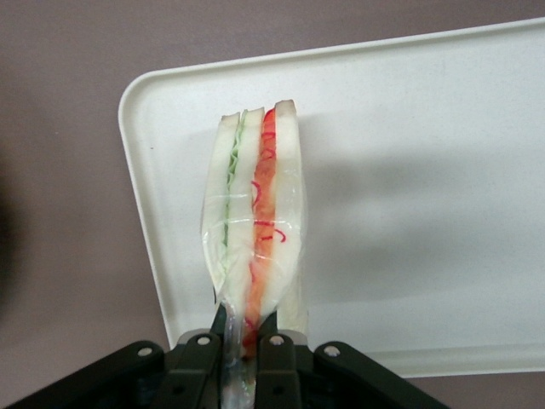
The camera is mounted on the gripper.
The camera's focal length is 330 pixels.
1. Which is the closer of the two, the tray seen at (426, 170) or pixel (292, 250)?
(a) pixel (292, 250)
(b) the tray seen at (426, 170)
(a)
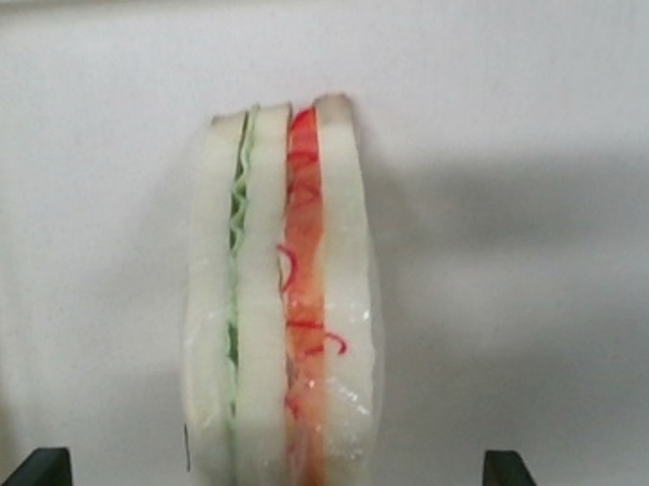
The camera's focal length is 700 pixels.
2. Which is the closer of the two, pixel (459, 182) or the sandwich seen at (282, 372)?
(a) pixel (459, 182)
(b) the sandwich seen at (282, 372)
(b)
